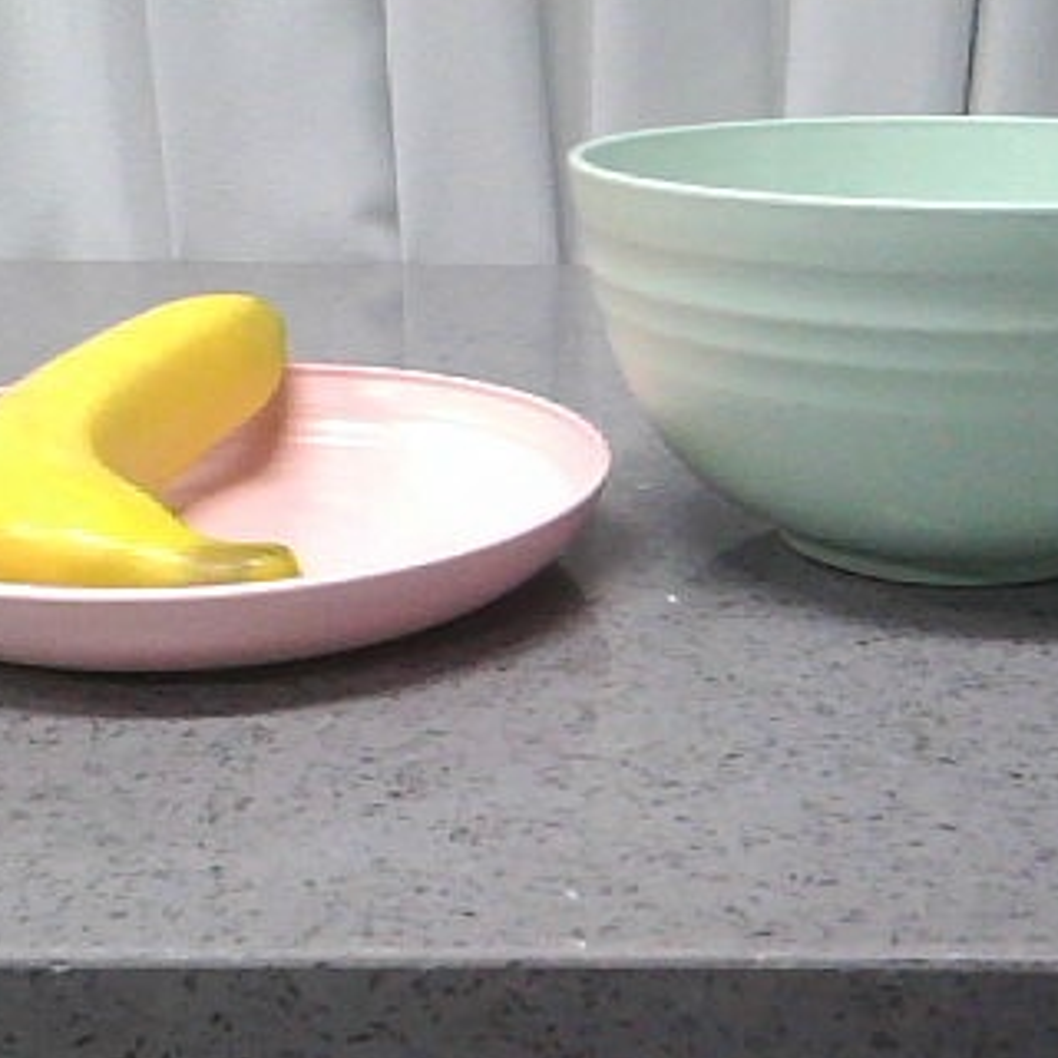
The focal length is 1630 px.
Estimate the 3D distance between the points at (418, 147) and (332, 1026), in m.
0.65
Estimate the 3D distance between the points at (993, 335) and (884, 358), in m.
0.02
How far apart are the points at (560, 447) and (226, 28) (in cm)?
46.7
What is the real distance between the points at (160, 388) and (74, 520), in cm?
9.7
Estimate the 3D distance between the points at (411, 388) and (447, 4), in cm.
38.2
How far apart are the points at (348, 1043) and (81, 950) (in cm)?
4.4
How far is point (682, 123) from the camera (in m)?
0.81
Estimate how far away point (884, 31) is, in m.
0.79
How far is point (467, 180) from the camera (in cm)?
81.7
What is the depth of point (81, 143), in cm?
83.4
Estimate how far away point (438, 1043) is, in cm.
25.7
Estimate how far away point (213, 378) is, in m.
0.44
